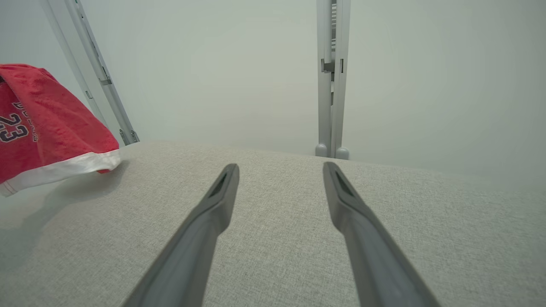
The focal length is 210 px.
* **garment visible:** Yes.
